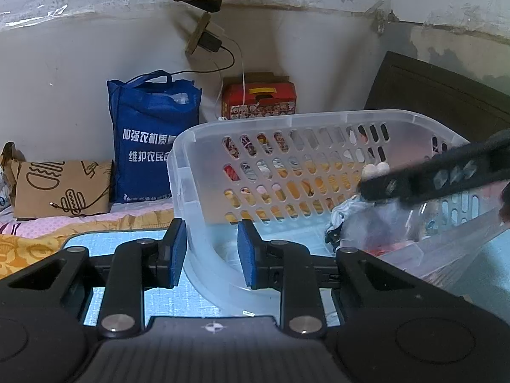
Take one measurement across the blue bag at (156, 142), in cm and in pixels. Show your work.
Physical size ≈ 38.3 cm
Edge pixels: (153, 71), (160, 199)
Apparent size = √((160 − 153)² + (199 − 71)²) = 128 px
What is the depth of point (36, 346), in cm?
4.8
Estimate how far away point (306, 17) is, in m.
1.038
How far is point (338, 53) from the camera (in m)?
1.147
